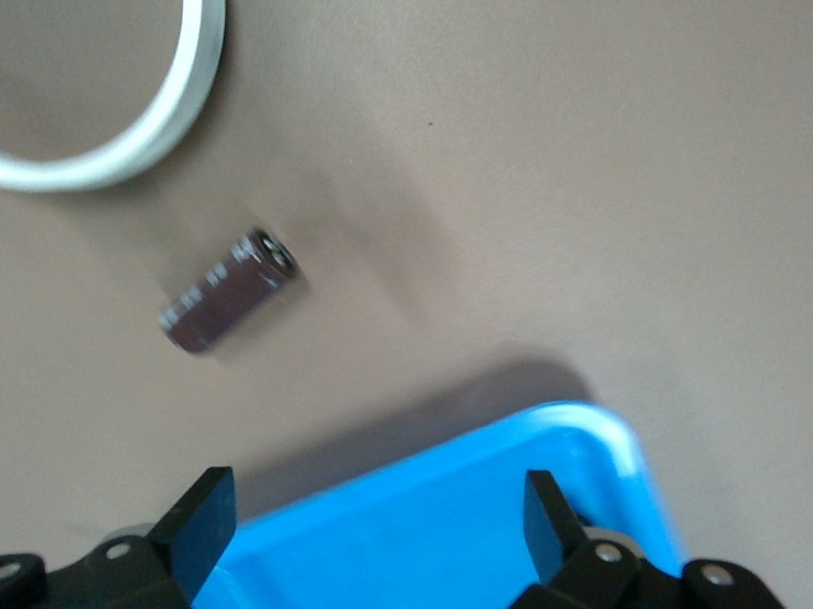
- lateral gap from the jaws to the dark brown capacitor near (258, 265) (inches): 2.2 left
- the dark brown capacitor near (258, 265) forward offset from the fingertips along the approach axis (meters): 0.056
